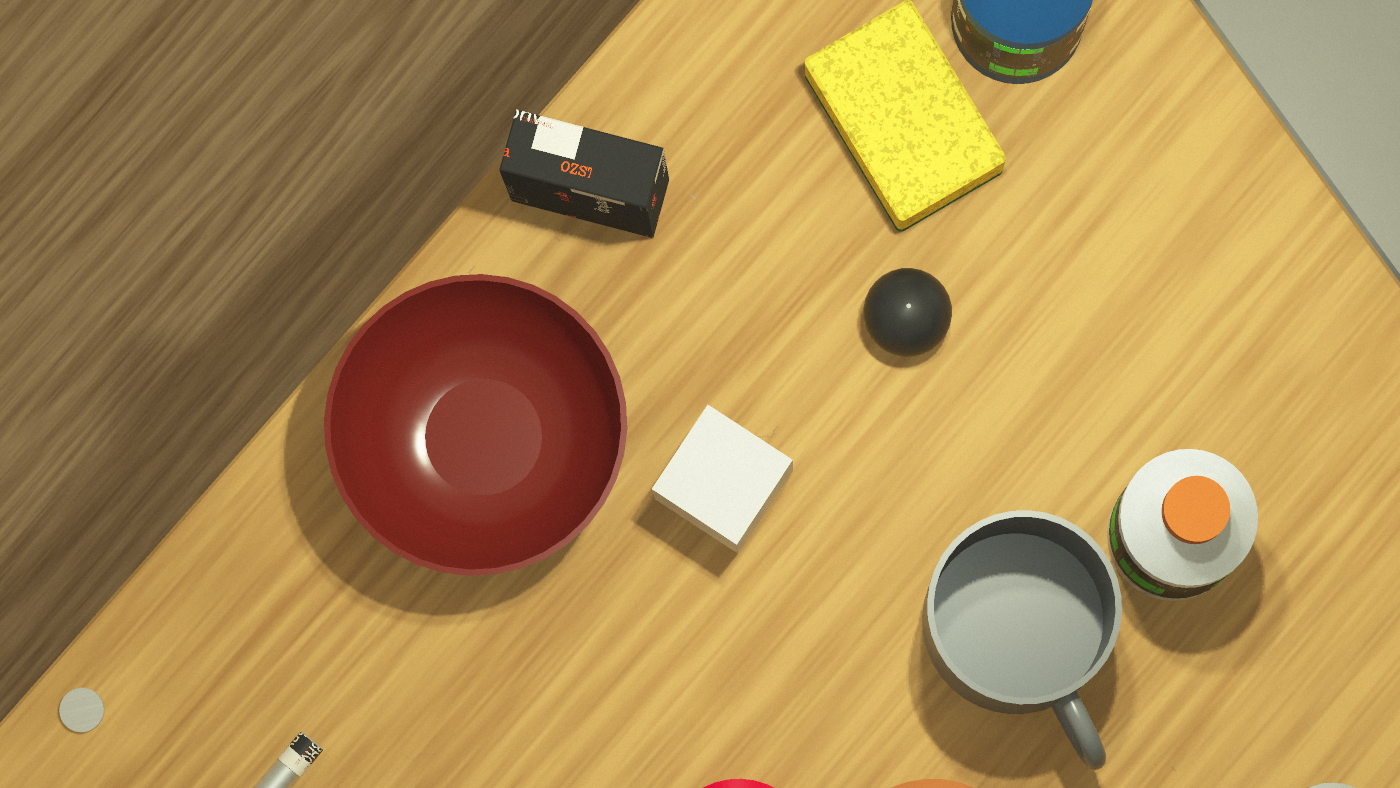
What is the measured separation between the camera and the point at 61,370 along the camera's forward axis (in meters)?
2.944

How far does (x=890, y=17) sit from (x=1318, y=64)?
21.0 cm

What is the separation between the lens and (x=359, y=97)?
2.963 metres

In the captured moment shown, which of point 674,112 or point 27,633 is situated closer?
point 674,112

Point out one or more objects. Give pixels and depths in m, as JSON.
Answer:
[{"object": "sponge", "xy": [904, 115], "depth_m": 2.055}, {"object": "mug", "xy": [1025, 619], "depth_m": 2.054}]

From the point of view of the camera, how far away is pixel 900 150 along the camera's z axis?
2053 mm

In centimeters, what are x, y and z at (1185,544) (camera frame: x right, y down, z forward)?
(22.1, 6.9, 195.0)

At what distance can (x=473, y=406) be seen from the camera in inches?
81.63

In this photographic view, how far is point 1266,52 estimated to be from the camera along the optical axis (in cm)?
207.8

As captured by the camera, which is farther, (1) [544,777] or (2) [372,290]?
(2) [372,290]

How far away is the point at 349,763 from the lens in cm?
205.7

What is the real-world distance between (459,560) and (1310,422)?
41.6 cm

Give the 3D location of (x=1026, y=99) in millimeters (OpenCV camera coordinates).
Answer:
(160, -144, 2090)

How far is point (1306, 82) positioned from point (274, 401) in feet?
3.459

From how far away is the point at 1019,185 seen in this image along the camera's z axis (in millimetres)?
2085

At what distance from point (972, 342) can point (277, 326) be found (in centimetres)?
96.6

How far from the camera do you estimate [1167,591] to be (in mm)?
2011
